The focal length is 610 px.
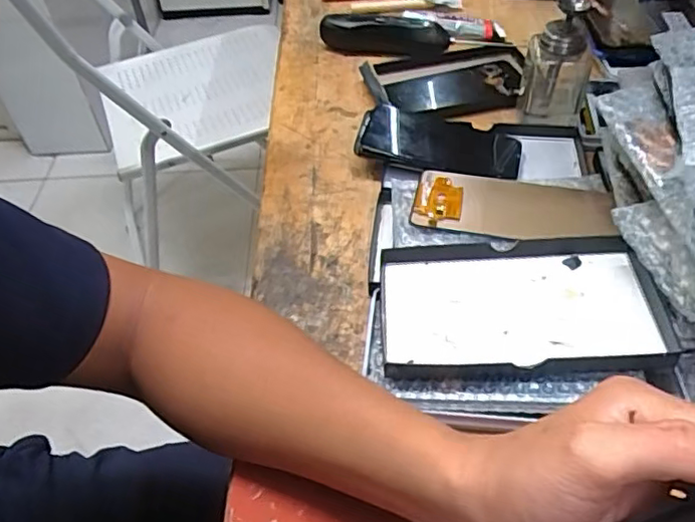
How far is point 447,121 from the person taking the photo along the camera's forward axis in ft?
1.868

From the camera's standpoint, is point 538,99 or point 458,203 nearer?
point 458,203

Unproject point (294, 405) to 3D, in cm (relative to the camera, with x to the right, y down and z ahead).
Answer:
(-2.8, 7.7, 32.2)

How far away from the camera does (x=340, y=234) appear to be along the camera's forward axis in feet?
1.637

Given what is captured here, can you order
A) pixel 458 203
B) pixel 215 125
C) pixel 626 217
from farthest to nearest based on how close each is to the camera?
pixel 215 125 > pixel 458 203 > pixel 626 217

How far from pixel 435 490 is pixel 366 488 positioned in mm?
44

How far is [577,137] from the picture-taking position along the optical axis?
0.565 metres

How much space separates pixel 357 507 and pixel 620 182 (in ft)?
1.016

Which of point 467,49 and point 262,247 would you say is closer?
point 262,247

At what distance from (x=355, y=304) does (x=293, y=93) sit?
0.277m

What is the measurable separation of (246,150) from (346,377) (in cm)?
128.6

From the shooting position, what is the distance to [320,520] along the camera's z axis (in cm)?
34.7

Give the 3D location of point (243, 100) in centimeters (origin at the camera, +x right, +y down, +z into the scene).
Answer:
(-18.5, -28.5, 107.7)

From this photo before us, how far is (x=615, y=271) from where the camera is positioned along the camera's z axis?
430mm

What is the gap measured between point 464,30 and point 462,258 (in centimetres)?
34.7

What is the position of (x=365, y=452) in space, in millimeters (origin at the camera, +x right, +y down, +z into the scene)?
(9, 95, 300)

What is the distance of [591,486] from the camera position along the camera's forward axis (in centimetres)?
22.9

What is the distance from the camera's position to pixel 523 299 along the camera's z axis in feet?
1.382

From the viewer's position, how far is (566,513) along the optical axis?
0.234 metres

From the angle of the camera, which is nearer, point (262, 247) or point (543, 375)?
point (543, 375)

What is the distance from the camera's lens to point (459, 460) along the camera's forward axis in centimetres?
27.0

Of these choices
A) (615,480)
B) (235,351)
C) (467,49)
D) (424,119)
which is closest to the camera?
(615,480)

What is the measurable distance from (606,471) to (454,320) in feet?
0.637
